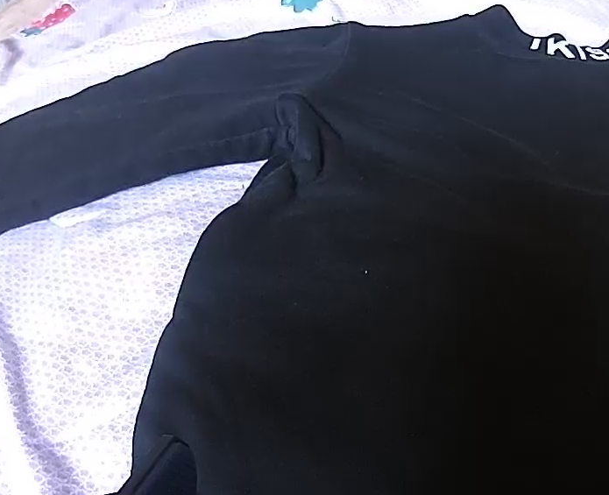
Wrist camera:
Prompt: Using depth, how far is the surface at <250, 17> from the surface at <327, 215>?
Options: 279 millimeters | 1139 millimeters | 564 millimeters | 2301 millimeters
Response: 279 millimeters

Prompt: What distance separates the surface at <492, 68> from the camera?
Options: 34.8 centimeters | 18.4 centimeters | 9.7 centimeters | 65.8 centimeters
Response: 34.8 centimeters

